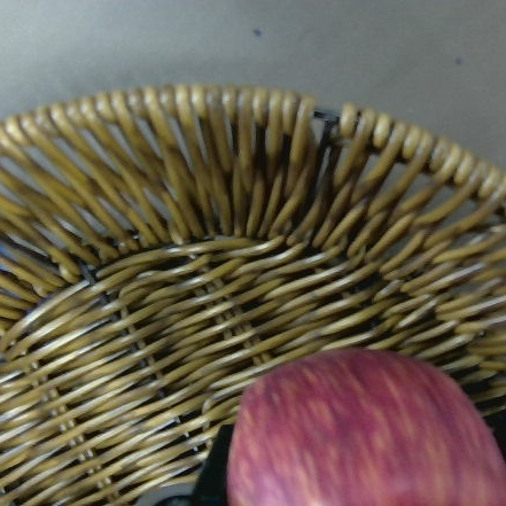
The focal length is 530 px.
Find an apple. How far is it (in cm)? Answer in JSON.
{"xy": [362, 450], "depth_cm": 11.6}
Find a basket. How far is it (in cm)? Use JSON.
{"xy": [160, 243], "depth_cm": 15.8}
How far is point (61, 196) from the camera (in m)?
0.141
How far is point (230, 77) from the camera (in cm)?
15.5
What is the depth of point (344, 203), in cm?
14.7
